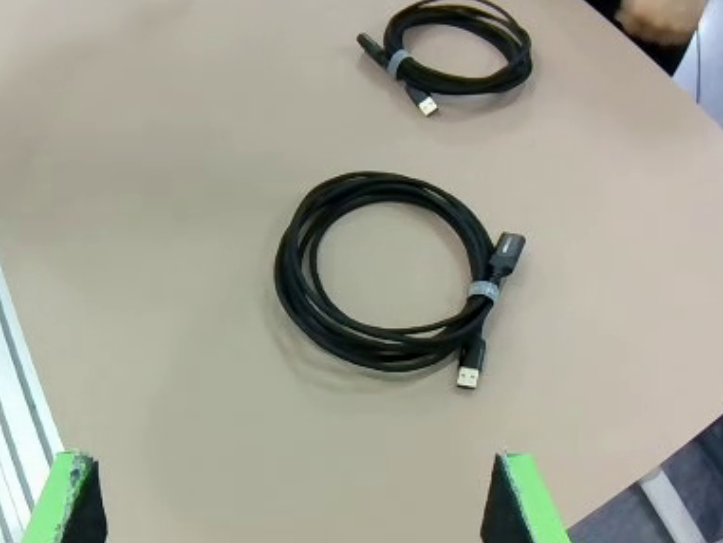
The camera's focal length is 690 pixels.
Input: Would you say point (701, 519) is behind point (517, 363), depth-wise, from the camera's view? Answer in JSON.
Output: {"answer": true}
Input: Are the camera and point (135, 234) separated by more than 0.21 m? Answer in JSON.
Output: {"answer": true}
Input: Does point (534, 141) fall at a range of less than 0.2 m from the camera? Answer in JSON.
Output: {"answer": false}
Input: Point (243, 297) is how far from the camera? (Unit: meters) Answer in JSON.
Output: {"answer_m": 0.450}
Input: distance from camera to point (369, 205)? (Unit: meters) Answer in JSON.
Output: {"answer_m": 0.496}
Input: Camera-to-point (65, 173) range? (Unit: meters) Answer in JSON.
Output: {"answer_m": 0.504}
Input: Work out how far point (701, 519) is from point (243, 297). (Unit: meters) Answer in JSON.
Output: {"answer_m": 1.212}
